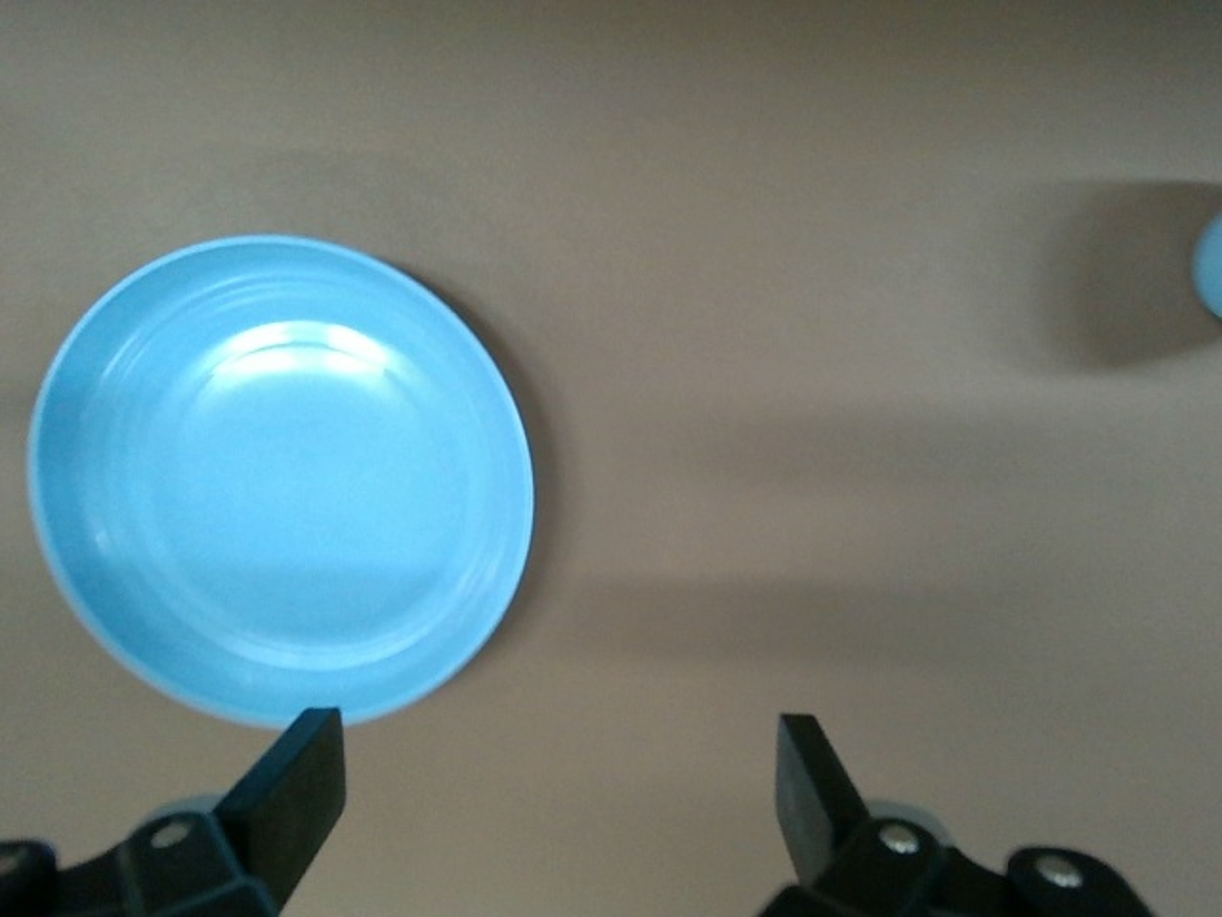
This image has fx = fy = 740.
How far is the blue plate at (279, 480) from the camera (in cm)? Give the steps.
Real size ≈ 19.9 cm
Edges: (28, 494), (532, 466)
Apparent size = √((532 − 28)² + (494 − 466)²) = 505 px
Distance from the camera = focal length × real size ÷ apparent size = 740 × 19.9 ÷ 505 = 29.2 cm
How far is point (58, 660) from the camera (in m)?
0.332
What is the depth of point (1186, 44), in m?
0.294
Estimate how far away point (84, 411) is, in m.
0.293
